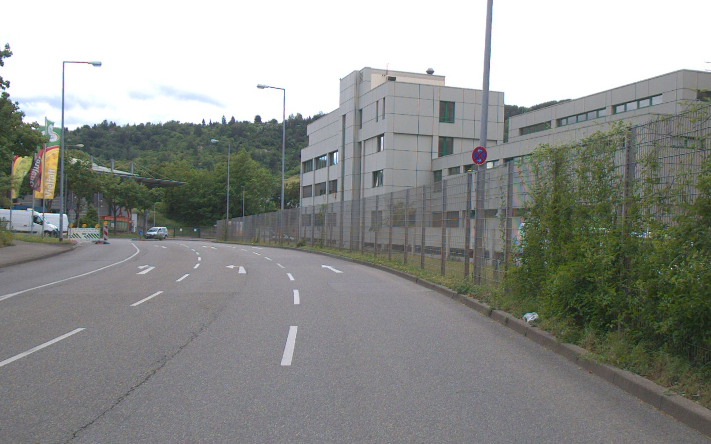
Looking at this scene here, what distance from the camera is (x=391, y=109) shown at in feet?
237

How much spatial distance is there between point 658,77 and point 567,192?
43.2 metres

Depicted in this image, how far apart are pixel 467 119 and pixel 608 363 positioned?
226 ft

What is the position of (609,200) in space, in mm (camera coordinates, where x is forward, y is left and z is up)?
(8907, -3215, 265)

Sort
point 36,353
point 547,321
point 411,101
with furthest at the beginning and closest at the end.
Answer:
point 411,101 → point 547,321 → point 36,353

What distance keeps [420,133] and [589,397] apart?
67.7m

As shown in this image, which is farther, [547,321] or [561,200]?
[561,200]

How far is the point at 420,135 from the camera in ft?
240

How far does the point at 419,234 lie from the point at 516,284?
31.0ft

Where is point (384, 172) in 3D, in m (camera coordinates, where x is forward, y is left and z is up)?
(72.49, -2.99, 4.85)

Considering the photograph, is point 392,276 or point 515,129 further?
point 515,129

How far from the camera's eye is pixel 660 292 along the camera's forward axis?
278 inches

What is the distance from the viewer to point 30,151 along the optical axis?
33289 mm

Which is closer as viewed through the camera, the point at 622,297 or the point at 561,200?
the point at 622,297

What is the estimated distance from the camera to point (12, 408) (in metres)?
6.10

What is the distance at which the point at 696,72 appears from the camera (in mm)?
46868

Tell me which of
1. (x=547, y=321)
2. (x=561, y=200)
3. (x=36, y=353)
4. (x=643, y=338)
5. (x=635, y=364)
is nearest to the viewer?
(x=635, y=364)

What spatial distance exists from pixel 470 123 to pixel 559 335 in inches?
2649

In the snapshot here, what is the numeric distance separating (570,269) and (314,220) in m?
35.0

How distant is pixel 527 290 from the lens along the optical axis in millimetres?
12335

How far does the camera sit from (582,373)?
24.8ft

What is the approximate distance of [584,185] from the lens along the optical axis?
32.4 ft

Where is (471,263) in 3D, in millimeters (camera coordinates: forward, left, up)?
(16666, -2739, -922)
